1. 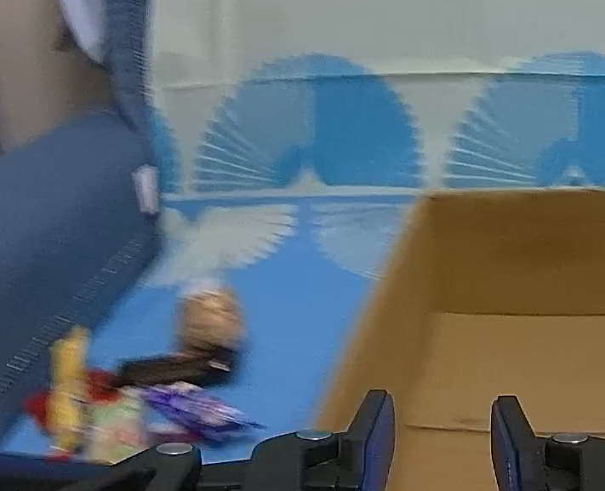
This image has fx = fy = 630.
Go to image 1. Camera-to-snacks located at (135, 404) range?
The depth is 18.4 inches.
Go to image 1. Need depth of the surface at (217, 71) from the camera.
29.2 inches or so.
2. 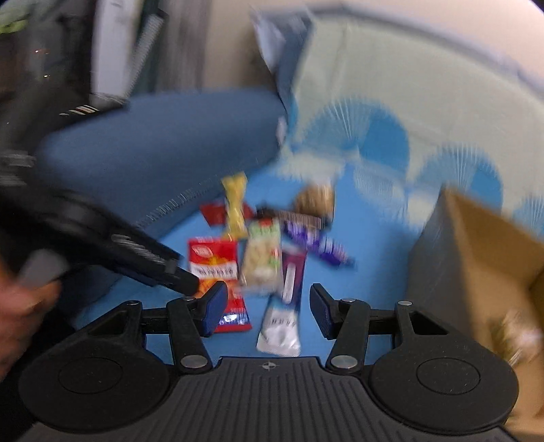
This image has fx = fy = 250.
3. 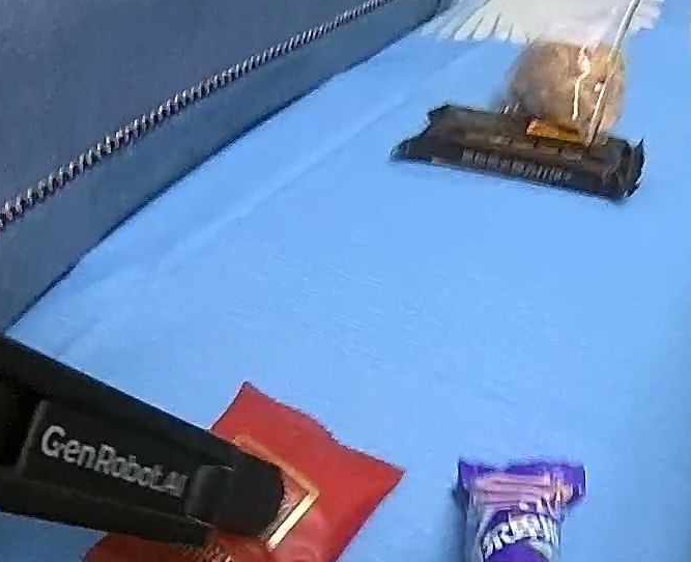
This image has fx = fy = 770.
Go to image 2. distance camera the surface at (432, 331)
2.7 inches.
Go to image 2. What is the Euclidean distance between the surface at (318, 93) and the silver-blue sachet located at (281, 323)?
22.1 inches or so.
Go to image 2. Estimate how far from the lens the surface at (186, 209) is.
I'd say 14.5 inches.
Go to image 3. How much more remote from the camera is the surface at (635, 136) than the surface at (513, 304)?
Depth difference is 4.8 inches.
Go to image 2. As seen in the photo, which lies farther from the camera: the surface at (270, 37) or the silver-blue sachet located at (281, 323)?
Looks like the surface at (270, 37).
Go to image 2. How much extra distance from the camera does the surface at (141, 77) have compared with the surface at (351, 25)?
Estimated 5.4 inches.
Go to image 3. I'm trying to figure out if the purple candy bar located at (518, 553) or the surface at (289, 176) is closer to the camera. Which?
That's the purple candy bar located at (518, 553).
